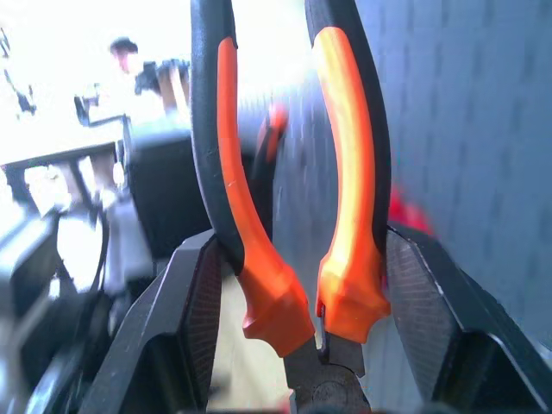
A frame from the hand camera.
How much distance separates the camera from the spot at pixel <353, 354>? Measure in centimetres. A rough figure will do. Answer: 10 cm
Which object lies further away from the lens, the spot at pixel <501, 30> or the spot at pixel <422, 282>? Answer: the spot at pixel <501, 30>
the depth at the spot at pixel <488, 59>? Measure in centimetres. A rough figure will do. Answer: 19 cm
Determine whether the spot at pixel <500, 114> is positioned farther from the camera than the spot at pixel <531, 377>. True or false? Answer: true
